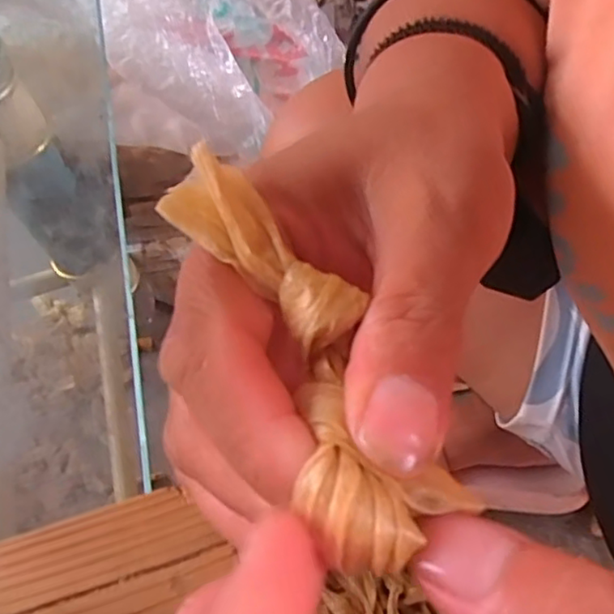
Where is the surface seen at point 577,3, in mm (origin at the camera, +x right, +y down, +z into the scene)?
(101, -113, 231)

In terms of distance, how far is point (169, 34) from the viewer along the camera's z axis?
0.509 metres

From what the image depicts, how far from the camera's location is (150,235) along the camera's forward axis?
2.512 feet

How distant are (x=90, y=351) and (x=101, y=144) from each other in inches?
10.75

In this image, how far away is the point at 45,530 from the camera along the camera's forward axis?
0.201 m

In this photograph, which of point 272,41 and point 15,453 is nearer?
point 15,453

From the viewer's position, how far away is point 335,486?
9.7cm

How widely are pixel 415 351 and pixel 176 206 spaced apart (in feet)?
0.180

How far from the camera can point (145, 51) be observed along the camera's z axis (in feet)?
1.669

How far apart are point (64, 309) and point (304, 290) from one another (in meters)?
0.750

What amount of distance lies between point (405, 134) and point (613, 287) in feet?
0.347

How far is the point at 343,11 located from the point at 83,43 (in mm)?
608

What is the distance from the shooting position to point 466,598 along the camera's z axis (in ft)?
0.306

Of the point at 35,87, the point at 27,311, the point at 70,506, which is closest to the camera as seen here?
the point at 70,506

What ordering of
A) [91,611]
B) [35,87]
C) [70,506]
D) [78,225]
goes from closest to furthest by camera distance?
1. [91,611]
2. [70,506]
3. [35,87]
4. [78,225]

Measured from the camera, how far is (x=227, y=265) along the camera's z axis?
4.87 inches

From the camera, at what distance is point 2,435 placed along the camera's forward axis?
260 millimetres

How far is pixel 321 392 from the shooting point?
0.115 meters

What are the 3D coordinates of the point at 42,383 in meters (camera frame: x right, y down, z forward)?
(-0.319, 0.092, 0.748)

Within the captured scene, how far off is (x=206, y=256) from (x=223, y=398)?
0.103 feet

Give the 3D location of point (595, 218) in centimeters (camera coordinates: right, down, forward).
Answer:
(9.9, -3.0, 21.3)

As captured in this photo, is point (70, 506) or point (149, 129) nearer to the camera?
point (70, 506)

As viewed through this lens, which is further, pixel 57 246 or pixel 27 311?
pixel 27 311
